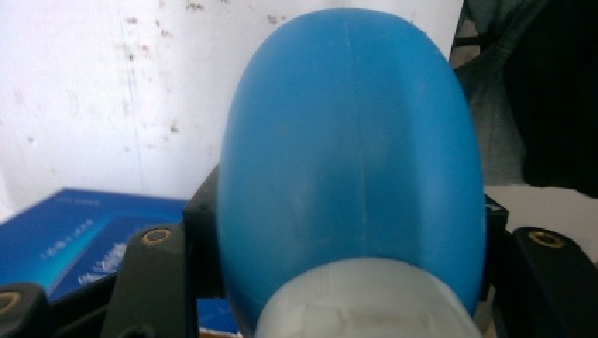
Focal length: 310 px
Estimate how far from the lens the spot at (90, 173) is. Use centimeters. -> 33.3
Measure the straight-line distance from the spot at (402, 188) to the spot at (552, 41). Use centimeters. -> 41.8
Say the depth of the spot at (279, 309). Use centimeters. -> 5.6
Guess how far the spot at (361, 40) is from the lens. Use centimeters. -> 7.3
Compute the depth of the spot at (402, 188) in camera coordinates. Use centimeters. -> 6.4
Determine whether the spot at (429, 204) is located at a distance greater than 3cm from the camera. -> Yep.
